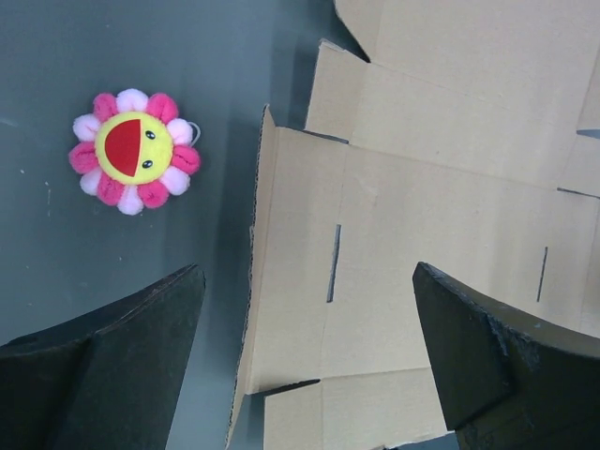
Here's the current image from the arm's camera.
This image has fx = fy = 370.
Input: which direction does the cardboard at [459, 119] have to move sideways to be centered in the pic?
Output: Left.
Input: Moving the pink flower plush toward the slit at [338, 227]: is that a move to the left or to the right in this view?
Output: Right.
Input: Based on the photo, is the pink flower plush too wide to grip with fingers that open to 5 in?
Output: No.
